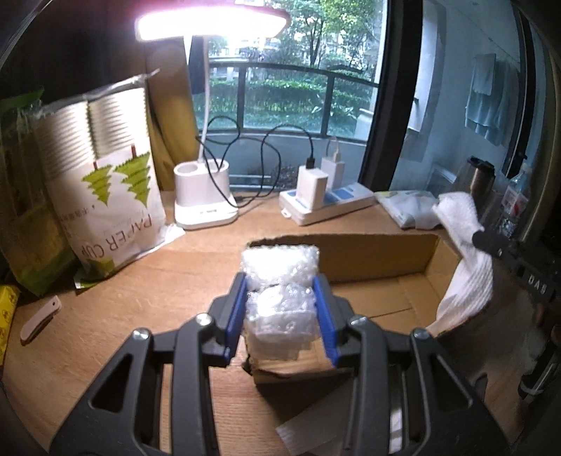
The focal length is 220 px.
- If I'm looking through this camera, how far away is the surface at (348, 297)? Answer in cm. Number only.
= 23.1
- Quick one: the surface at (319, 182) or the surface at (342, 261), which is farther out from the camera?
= surface at (319, 182)
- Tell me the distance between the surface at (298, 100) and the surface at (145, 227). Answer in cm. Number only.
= 43.9
